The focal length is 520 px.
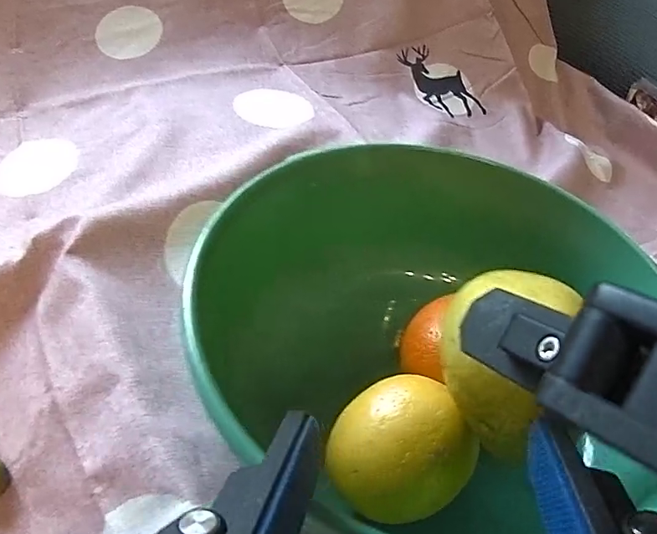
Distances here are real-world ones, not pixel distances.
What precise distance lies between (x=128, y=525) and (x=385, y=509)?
0.287 feet

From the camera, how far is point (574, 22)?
572mm

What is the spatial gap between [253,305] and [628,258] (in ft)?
0.55

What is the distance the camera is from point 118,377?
18.0 cm

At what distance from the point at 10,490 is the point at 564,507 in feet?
0.66

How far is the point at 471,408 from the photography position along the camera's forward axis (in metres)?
0.15

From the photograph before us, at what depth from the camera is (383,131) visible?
16.21 inches

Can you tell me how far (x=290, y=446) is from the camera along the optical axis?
101mm

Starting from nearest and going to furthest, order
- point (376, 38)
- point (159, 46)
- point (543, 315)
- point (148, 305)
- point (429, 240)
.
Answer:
point (543, 315) → point (148, 305) → point (429, 240) → point (159, 46) → point (376, 38)

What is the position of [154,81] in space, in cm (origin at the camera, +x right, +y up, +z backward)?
(-15.6, 15.8, -40.8)

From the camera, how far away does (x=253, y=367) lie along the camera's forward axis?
197mm

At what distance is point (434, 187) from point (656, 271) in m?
0.11

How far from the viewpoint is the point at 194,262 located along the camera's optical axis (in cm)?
16.2

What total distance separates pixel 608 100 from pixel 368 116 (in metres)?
0.31

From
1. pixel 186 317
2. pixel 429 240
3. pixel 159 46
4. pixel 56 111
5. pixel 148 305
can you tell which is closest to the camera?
pixel 186 317

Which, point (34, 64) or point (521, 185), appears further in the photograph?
point (34, 64)

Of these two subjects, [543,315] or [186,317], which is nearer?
[543,315]

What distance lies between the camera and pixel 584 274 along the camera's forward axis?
0.23 meters

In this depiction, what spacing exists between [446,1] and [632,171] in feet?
0.92

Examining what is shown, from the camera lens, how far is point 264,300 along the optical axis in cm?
21.0

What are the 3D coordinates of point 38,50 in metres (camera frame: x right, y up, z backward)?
(-0.271, 0.193, -0.382)

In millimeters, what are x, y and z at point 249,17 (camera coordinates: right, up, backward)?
(-89, 249, -475)

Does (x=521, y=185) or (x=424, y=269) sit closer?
(x=521, y=185)
